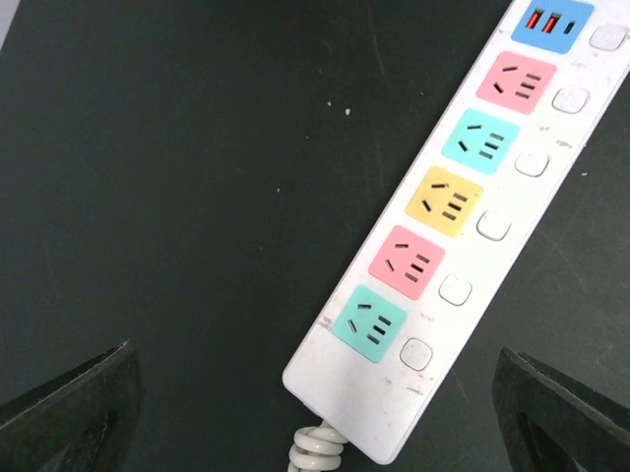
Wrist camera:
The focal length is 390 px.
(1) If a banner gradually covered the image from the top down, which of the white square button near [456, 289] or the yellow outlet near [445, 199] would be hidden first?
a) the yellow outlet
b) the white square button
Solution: a) the yellow outlet
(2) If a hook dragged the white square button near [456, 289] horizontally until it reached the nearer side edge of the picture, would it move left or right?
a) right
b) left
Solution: a) right
